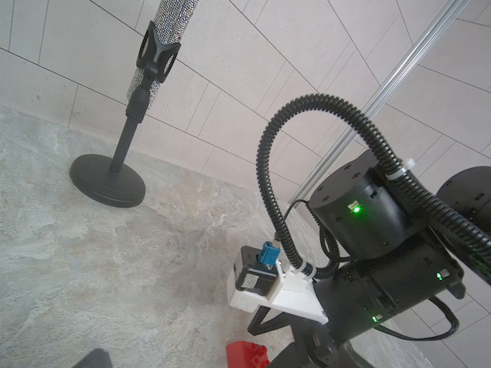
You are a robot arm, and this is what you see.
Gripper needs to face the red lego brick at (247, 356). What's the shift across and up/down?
2.4 centimetres right and 14.9 centimetres down.
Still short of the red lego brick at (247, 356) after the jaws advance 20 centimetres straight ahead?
No.
